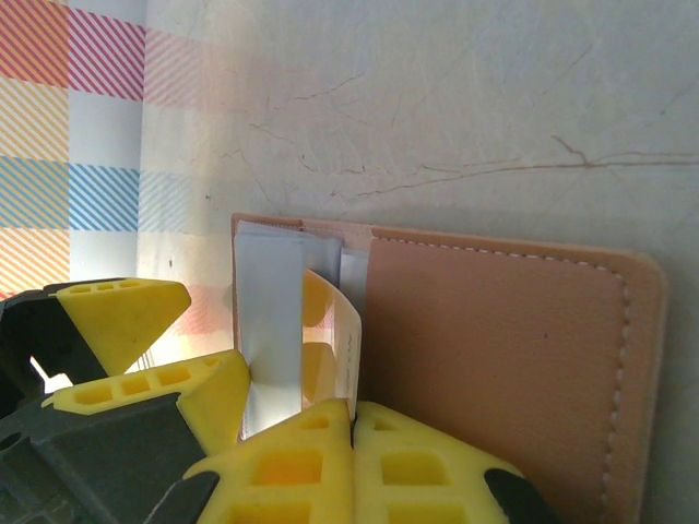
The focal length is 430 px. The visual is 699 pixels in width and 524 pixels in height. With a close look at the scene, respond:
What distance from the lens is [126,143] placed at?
1.784ft

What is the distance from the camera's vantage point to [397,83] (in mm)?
104

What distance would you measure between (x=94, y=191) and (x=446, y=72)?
57.5 cm

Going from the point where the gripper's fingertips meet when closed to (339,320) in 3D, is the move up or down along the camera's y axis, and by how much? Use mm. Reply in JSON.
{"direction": "up", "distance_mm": 20}

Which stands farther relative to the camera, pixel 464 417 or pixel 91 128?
pixel 91 128

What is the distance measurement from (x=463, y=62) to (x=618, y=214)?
4.4 centimetres

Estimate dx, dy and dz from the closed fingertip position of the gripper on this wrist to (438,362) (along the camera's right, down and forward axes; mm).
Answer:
(18, -14, -4)

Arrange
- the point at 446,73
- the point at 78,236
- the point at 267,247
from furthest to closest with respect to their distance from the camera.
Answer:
the point at 78,236 > the point at 267,247 > the point at 446,73

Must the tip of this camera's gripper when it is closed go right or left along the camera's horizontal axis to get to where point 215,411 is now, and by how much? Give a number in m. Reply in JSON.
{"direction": "left", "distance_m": 0.044}

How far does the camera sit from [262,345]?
6.18 inches

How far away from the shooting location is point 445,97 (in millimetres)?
90

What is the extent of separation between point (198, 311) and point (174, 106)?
0.567 feet

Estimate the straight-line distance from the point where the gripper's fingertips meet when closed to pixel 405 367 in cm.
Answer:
1.7

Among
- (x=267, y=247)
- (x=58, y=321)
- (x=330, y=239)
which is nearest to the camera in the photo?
(x=330, y=239)

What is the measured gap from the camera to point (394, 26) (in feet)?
0.34

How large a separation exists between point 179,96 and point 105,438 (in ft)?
0.88

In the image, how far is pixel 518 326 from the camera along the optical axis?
73 millimetres

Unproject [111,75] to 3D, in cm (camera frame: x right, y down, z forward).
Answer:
(-27.9, -22.5, 51.0)

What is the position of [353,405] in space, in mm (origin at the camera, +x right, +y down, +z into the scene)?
(2, 29, 87)

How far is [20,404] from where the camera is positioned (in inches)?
6.65

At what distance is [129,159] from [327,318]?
1.755 ft

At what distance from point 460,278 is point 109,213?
23.36 inches

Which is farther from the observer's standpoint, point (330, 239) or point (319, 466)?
point (330, 239)

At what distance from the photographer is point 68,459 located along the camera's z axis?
114mm

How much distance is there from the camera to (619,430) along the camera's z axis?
60 millimetres

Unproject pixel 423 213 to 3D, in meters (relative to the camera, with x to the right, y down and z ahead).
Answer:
(0.018, -0.011, 0.096)

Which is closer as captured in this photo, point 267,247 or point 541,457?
point 541,457
